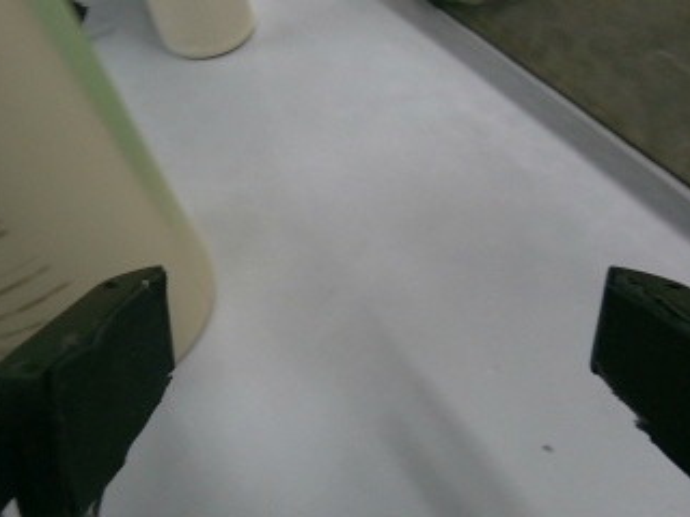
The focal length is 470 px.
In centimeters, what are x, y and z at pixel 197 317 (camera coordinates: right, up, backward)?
(-5.5, -2.2, -17.3)

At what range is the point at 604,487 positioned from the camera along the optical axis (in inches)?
5.70

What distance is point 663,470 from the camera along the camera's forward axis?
0.146m

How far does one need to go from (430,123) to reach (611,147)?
0.083 meters

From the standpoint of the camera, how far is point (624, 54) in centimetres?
19.1

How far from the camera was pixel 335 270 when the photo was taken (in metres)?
0.190

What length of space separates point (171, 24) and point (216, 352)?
185 mm

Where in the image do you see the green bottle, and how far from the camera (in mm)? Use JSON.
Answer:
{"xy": [1, 184], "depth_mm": 92}

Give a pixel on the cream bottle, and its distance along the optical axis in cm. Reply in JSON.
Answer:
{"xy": [203, 24], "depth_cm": 25.1}

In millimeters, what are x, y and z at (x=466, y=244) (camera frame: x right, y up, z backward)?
(50, 6, -193)

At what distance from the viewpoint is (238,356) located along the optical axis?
17.4 centimetres

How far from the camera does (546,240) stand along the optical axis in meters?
0.191

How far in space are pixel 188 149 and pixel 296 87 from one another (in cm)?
6.7

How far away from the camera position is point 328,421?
0.160 m

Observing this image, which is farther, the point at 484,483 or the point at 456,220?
the point at 456,220

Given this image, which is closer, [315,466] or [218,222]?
[315,466]

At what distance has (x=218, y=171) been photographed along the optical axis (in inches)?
8.75

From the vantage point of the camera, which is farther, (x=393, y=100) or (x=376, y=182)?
(x=393, y=100)

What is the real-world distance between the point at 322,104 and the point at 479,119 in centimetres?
7.9
